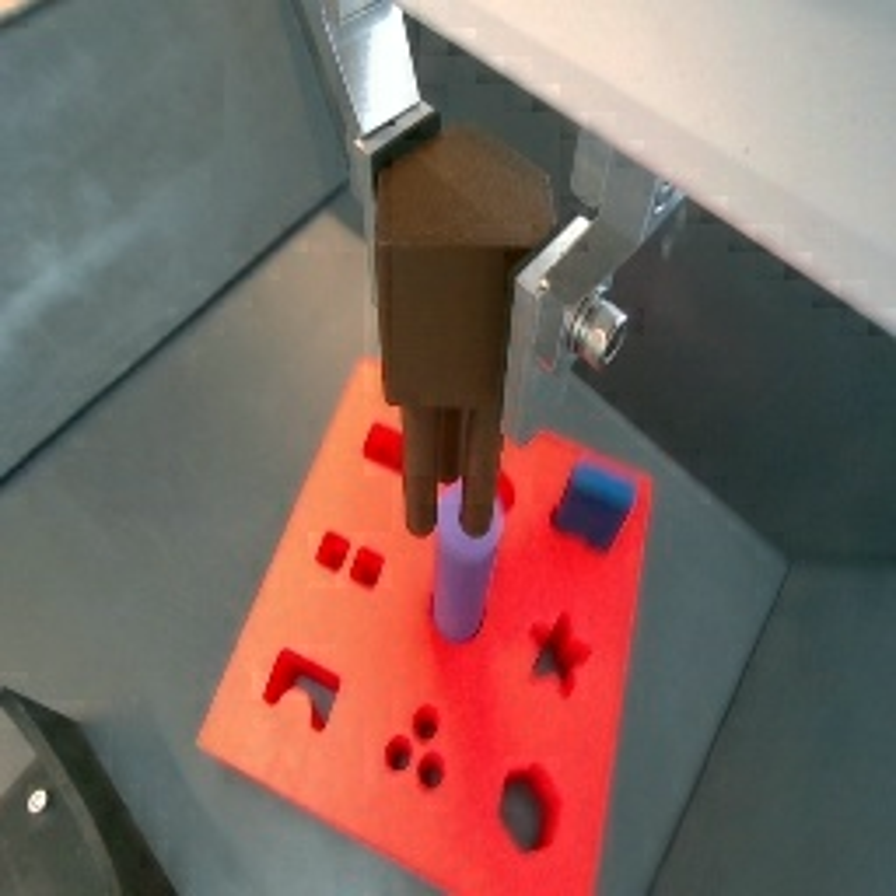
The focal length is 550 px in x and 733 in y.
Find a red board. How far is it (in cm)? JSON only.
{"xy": [421, 743], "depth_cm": 31.8}
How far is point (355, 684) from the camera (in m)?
0.33
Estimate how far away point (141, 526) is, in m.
0.42
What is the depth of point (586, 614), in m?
0.35
